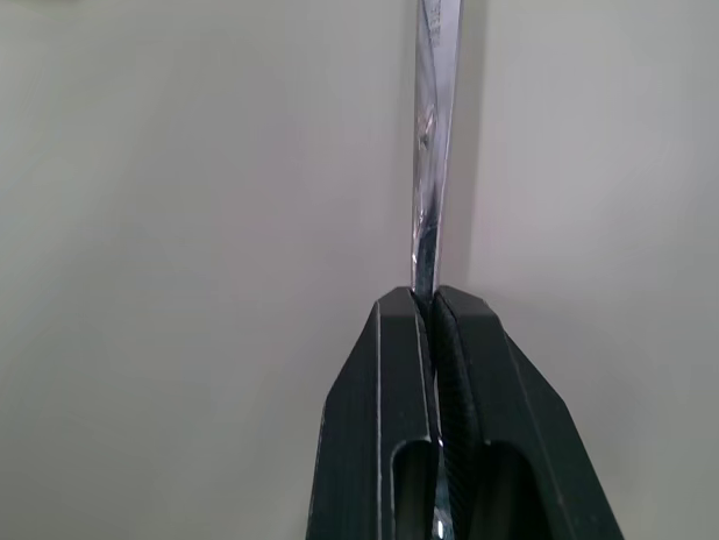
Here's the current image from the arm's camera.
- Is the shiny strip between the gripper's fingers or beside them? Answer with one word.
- Between
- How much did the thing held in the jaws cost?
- I can't tell its price from the photo.
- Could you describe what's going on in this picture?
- A black two-fingered gripper reaches in from the bottom and pinches a thin, shiny silver strip that extends to the top of the view. Behind it is a plain, pale grey surface with soft shadows.
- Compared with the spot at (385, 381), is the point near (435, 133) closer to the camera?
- no
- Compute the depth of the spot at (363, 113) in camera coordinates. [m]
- 0.114 metres
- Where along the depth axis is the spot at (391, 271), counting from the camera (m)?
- 0.105 metres
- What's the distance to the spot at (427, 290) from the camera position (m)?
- 0.102 metres
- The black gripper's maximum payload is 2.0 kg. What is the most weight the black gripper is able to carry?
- The black gripper can carry up to 2.0 kg.
